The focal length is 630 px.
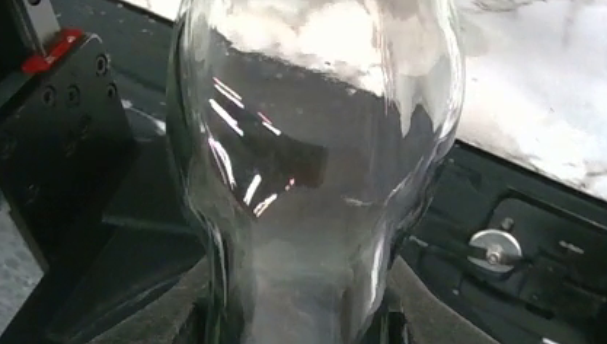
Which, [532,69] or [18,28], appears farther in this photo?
[532,69]

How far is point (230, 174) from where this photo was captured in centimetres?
10.4

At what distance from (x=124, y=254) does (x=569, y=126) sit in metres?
0.237

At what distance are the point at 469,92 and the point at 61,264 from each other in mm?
230

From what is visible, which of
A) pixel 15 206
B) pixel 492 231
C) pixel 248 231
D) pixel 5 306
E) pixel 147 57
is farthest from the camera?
pixel 5 306

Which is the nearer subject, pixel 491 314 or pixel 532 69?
pixel 532 69

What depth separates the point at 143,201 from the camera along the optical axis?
0.579ft

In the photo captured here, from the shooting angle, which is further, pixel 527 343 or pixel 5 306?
pixel 5 306

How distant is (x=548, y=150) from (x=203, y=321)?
26.1 centimetres

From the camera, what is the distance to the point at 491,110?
32.5 centimetres

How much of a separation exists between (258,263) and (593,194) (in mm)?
264

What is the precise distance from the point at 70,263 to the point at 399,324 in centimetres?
10.1

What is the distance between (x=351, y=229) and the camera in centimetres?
10.6

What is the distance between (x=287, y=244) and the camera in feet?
0.344

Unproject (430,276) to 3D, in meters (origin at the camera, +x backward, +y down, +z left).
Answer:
(-0.364, 0.060, -0.074)

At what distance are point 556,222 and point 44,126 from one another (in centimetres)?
25.9

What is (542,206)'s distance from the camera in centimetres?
32.7

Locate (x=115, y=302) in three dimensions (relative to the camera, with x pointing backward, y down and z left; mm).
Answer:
(-153, 31, 45)

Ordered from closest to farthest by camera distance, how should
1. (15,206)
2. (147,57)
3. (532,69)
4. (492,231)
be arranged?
(15,206) < (532,69) < (492,231) < (147,57)

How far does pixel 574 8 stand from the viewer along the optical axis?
0.294 m

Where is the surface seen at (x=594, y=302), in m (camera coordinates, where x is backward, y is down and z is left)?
(-0.323, 0.068, -0.153)

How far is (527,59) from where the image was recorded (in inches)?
12.21

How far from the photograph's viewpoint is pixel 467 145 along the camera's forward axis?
1.105 feet
